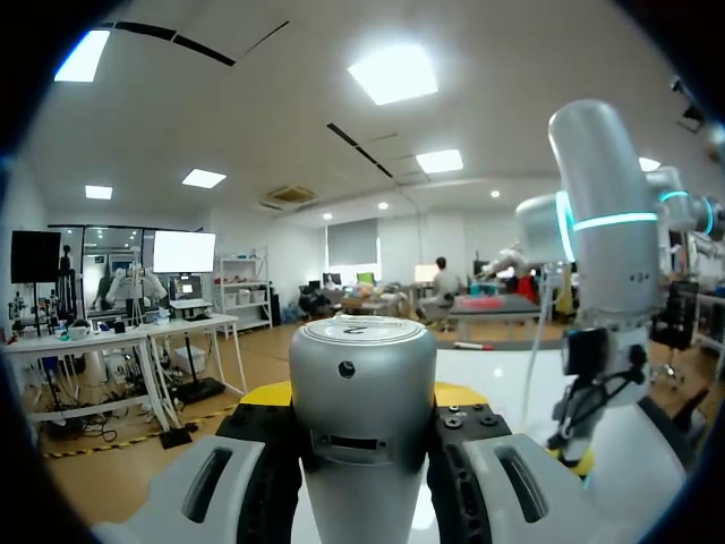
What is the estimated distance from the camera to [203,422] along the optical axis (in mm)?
1253

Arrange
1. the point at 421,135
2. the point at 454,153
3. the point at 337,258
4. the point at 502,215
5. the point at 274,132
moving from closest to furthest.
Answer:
the point at 274,132 < the point at 421,135 < the point at 454,153 < the point at 502,215 < the point at 337,258

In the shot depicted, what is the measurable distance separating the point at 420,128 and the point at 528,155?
172.6 cm

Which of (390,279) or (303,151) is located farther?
(390,279)

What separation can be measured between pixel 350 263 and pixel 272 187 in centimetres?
262.3

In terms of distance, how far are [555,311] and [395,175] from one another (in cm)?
385.1

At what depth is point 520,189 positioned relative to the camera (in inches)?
141.91

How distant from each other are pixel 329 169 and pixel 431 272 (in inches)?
115.19

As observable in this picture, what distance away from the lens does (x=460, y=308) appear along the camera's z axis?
5.348 ft

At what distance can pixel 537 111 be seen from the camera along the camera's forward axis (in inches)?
60.95

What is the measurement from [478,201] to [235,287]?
5.308 metres

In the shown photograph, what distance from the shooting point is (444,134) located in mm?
2352

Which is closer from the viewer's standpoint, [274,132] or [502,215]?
[274,132]

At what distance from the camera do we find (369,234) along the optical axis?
18.027 ft

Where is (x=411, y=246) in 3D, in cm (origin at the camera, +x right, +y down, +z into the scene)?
(96.0, -75.6, 521.9)

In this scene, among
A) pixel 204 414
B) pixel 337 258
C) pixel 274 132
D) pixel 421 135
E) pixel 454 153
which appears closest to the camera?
pixel 204 414

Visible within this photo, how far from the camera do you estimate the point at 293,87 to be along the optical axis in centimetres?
148.1

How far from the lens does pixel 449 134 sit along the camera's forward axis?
7.685 feet

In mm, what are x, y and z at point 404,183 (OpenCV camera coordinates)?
(647, -1724, 3963)

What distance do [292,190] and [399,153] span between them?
2053 millimetres

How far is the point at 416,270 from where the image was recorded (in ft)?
16.490

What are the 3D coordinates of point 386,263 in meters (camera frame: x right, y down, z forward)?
(0.418, -0.387, 5.399)

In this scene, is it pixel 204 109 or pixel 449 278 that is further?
pixel 449 278
